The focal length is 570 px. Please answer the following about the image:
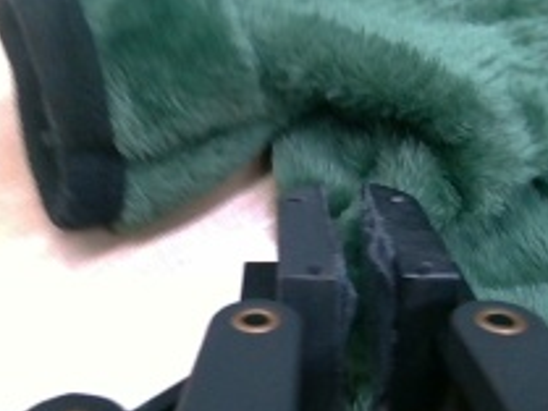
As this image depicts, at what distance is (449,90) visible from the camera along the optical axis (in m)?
0.114

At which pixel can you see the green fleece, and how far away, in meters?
(412, 30), 0.120 meters

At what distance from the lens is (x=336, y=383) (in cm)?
8.0

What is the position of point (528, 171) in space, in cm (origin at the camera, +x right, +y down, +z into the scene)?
(4.9, -0.7, 10.8)

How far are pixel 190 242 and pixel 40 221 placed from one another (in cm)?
3.1

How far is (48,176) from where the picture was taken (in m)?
0.111

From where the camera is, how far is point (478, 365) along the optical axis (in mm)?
62

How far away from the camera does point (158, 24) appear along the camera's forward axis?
0.350 feet

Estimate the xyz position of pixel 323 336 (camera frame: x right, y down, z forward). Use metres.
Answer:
(0.007, 0.018, 0.078)

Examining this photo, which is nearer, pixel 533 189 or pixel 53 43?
pixel 53 43

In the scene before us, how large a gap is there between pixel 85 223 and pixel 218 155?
30 mm

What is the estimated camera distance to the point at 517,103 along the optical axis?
0.393ft

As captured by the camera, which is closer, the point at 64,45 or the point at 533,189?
the point at 64,45

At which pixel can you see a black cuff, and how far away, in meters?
(56, 108), 0.102 meters

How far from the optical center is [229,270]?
0.116 meters

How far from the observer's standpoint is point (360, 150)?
0.361ft

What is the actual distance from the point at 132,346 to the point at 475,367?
0.220ft

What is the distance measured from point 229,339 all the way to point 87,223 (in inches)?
2.20

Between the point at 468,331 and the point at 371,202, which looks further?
the point at 371,202
